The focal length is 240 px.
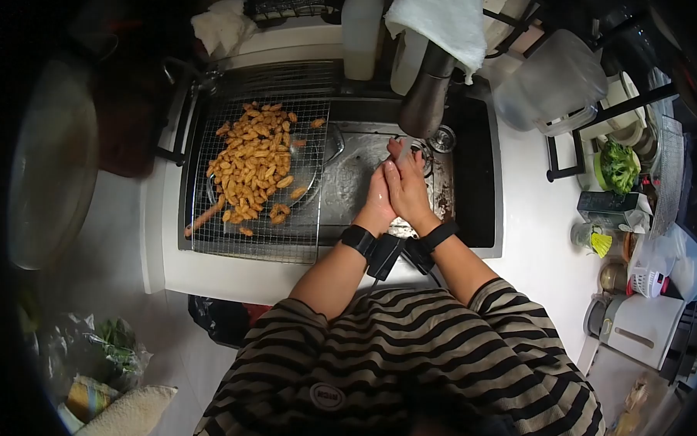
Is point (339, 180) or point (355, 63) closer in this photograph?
point (355, 63)

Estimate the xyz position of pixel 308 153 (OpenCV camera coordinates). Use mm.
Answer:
(-104, -164, 585)

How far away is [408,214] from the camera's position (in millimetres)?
368

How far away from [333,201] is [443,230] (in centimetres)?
35.7

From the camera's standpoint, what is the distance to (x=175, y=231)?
45.6cm

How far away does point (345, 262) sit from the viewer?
1.128ft

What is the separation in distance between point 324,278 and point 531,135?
0.58 metres

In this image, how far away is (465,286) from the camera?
30.5 centimetres

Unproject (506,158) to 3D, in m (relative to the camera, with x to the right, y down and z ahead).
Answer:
(0.359, -0.143, 0.447)

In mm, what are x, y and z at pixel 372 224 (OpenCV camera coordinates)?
(38, 11, 381)

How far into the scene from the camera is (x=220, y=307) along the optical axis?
0.52 metres

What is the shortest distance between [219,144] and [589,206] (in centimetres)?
94.7

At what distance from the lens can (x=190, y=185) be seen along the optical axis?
0.46 metres

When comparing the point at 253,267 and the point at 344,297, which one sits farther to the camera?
the point at 253,267

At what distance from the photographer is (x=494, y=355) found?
17.8cm

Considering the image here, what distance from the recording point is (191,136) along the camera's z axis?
0.46 meters

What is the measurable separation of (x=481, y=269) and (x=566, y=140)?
0.49 metres

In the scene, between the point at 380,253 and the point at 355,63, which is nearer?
the point at 380,253

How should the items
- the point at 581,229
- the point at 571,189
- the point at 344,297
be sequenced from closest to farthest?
the point at 344,297 < the point at 581,229 < the point at 571,189

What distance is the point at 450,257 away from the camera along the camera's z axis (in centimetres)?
32.6

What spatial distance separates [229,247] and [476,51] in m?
0.50

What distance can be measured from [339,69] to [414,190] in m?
0.32

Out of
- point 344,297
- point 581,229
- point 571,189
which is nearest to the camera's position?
point 344,297
